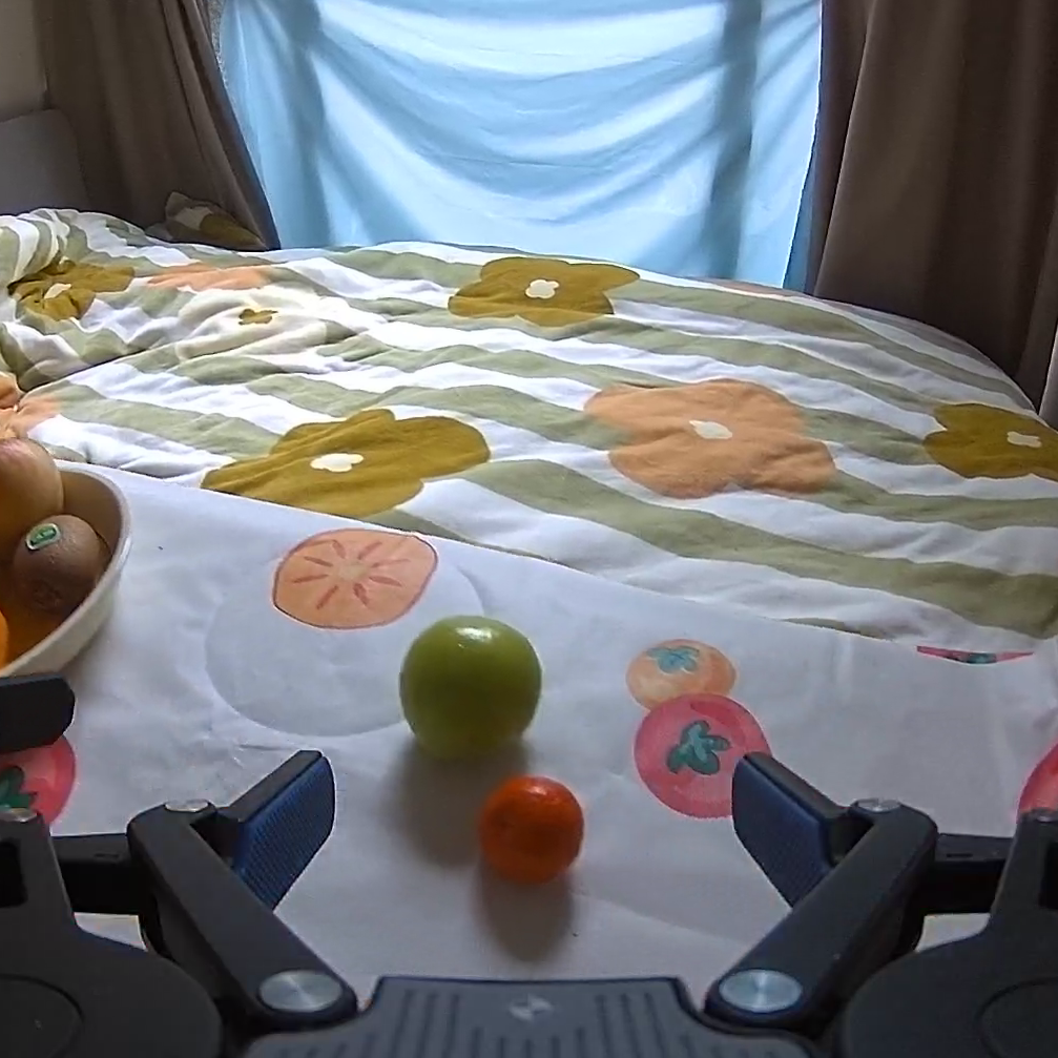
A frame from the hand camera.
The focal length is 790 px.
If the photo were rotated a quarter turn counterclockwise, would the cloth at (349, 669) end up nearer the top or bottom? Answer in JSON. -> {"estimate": "bottom"}
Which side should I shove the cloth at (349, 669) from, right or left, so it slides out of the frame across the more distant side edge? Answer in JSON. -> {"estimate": "left"}
